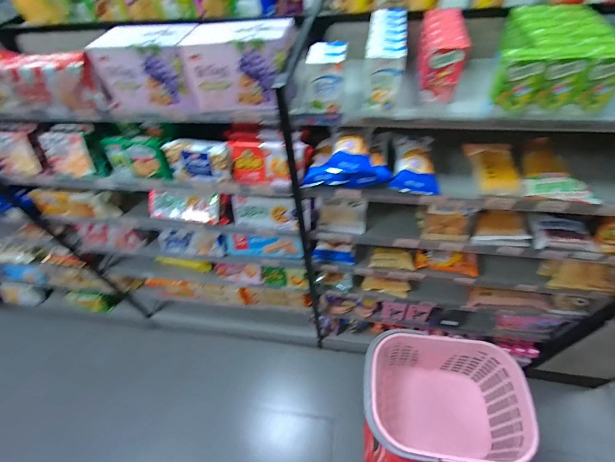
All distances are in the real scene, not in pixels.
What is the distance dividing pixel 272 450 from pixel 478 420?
109.8 cm

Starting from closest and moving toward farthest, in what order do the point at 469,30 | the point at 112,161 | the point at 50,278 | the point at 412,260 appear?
the point at 469,30 < the point at 112,161 < the point at 412,260 < the point at 50,278

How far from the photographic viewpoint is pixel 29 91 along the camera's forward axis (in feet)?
2.399

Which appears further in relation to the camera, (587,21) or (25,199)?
(25,199)

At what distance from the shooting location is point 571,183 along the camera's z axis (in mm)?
671

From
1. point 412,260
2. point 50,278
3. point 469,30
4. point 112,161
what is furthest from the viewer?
point 50,278

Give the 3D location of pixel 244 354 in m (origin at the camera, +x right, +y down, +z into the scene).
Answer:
(-0.354, 0.695, 1.780)

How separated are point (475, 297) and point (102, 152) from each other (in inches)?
48.17

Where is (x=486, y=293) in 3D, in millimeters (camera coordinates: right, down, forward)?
(601, 211, 1059)

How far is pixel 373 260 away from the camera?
3.343 feet

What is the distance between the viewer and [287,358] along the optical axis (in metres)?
1.735

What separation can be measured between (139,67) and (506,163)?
2.713 ft

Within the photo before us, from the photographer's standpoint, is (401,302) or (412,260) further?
(401,302)

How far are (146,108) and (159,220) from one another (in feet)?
1.257

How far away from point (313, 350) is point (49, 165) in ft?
4.475

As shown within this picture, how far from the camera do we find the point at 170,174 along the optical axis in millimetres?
821

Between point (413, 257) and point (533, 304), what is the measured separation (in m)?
0.461

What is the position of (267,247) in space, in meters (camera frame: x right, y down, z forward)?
(-0.132, 0.056, 1.049)

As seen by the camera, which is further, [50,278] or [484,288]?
[50,278]

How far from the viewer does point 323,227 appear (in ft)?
3.022

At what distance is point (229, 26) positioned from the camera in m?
0.679

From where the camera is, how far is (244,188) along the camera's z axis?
81.0 centimetres

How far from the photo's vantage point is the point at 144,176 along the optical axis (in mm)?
829
